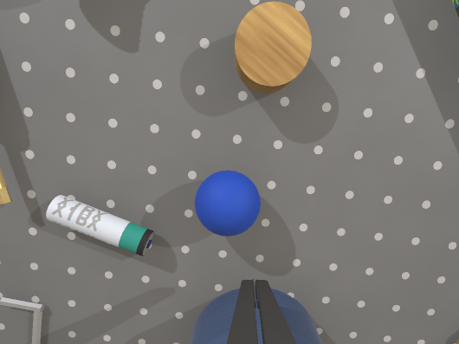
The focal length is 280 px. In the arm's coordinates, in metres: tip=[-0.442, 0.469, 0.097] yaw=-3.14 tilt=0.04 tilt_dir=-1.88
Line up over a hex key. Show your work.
Hex key: at (35, 334)
Where the gripper would land: (250, 250)
Error right in the image ≈ -0.161 m
Error up in the image ≈ -0.067 m
Image right, in the arm's axes = (cos(yaw), sin(yaw)) = (cos(-3.14), sin(-3.14)) = (-1.000, -0.002)
Image up, in the arm's axes = (-sin(yaw), cos(yaw)) = (0.002, -1.000)
Move = error right × image right + error up × image up = -0.161 × (-1.000, -0.002) + (-0.067) × (0.002, -1.000) = (0.161, 0.067) m
Target = tip + move = (-0.442, 0.469) + (0.161, 0.067) = (-0.281, 0.536) m
Distance to move = √(0.161² + 0.067²) = 0.174 m
Lined up to begin with (within 0.02 m)? 0.174 ≥ 0.02, so no
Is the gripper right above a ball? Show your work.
Ball: at (227, 203)
Where the gripper would land: (250, 250)
Error right in the image ≈ -0.015 m
Error up in the image ≈ 0.044 m
Image right, in the arm's axes = (cos(yaw), sin(yaw)) = (cos(-3.14), sin(-3.14)) = (-1.000, -0.002)
Image up, in the arm's axes = (-sin(yaw), cos(yaw)) = (0.002, -1.000)
Move = error right × image right + error up × image up = -0.015 × (-1.000, -0.002) + 0.044 × (0.002, -1.000) = (0.015, -0.044) m
Target = tip + move = (-0.442, 0.469) + (0.015, -0.044) = (-0.427, 0.425) m
Distance to move = √(0.015² + (-0.044)²) = 0.046 m
Lined up (within 0.02 m)? 0.046 ≥ 0.02, so no
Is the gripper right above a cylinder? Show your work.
Cylinder: at (271, 47)
Where the gripper would land: (250, 250)
Error right in the image ≈ 0.007 m
Error up in the image ≈ 0.126 m
Image right, in the arm's axes = (cos(yaw), sin(yaw)) = (cos(-3.14), sin(-3.14)) = (-1.000, -0.002)
Image up, in the arm's axes = (-sin(yaw), cos(yaw)) = (0.002, -1.000)
Move = error right × image right + error up × image up = 0.007 × (-1.000, -0.002) + 0.126 × (0.002, -1.000) = (-0.007, -0.126) m
Target = tip + move = (-0.442, 0.469) + (-0.007, -0.126) = (-0.449, 0.343) m
Distance to move = √((-0.007)² + (-0.126)²) = 0.126 m
Lined up (within 0.02 m)? 0.126 ≥ 0.02, so no
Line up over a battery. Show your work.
Battery: at (100, 224)
Where the gripper would land: (250, 250)
Error right in the image ≈ -0.097 m
Error up in the image ≈ 0.024 m
Image right, in the arm's axes = (cos(yaw), sin(yaw)) = (cos(-3.14), sin(-3.14)) = (-1.000, -0.002)
Image up, in the arm's axes = (-sin(yaw), cos(yaw)) = (0.002, -1.000)
Move = error right × image right + error up × image up = -0.097 × (-1.000, -0.002) + 0.024 × (0.002, -1.000) = (0.097, -0.024) m
Target = tip + move = (-0.442, 0.469) + (0.097, -0.024) = (-0.345, 0.445) m
Distance to move = √(0.097² + (-0.024)²) = 0.100 m
Lined up to begin with (within 0.02 m)? 0.100 ≥ 0.02, so no
